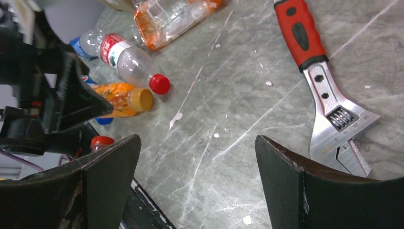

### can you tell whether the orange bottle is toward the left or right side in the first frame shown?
left

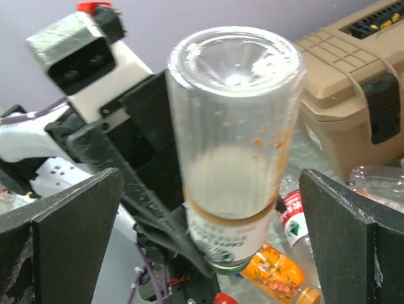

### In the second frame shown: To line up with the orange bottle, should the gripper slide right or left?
right

